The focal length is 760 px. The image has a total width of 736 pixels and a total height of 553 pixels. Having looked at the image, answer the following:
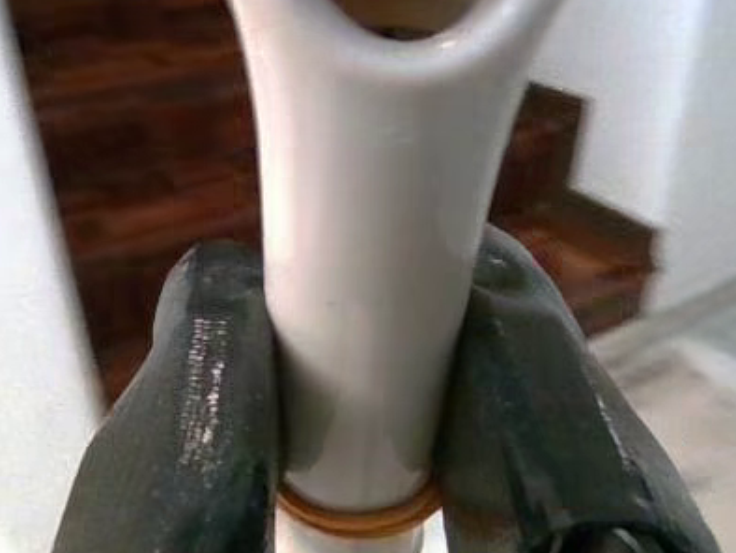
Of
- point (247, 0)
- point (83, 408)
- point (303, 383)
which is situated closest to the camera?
point (247, 0)

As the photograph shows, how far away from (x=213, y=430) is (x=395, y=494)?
3.4cm

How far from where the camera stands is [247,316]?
0.074 meters

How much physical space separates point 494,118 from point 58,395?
80.4 cm

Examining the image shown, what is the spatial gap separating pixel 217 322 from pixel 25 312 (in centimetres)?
74.1

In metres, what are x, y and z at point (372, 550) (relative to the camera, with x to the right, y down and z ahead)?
(0.000, 0.033, 0.095)

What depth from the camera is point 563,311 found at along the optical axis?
3.17 inches

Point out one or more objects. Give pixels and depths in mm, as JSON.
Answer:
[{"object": "white broom handle", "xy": [395, 126], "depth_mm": 59}]

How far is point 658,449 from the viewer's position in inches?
2.70

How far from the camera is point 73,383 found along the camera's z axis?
78.4 cm

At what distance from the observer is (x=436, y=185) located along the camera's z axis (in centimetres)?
6.3

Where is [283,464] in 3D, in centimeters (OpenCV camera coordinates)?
(-1.0, 2.1, 8.7)

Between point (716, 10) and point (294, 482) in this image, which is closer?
point (294, 482)

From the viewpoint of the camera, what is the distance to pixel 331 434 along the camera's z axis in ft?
0.266

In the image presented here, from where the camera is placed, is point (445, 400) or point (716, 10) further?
point (716, 10)

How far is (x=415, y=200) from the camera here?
0.063m

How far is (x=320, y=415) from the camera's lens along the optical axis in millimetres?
80
